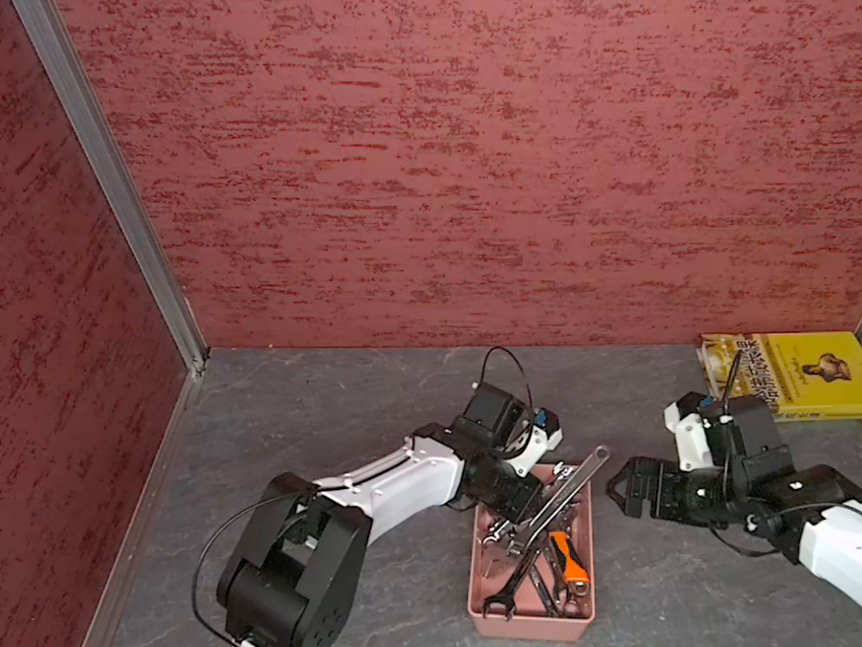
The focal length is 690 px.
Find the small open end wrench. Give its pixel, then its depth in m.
(415, 599), 0.946 m
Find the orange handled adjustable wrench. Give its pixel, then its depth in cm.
(574, 568), 89.3 cm
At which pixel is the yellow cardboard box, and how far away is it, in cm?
(811, 379), 115.8 cm
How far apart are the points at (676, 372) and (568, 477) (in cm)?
36.1
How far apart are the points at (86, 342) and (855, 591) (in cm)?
96.6
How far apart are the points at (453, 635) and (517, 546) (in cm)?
14.6
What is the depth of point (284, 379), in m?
1.199
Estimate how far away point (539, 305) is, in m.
1.188
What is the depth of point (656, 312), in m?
1.206
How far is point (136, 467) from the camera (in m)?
1.086
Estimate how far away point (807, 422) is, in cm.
114.0
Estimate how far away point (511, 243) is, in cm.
109.1
